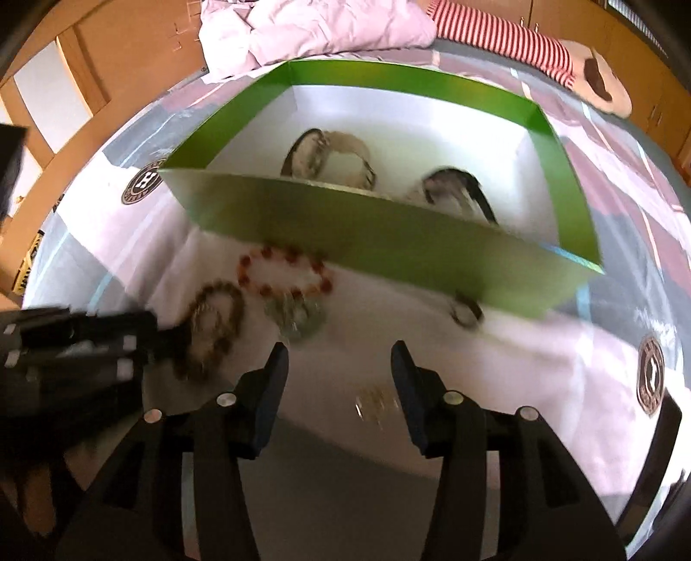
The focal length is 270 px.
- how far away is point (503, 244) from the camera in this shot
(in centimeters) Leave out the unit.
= 10.3
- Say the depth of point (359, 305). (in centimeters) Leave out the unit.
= 16.3
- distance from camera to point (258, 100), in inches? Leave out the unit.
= 8.3
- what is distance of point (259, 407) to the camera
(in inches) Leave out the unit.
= 2.9
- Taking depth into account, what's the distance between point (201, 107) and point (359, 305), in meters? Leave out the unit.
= 0.439
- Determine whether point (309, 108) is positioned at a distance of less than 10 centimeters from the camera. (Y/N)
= N
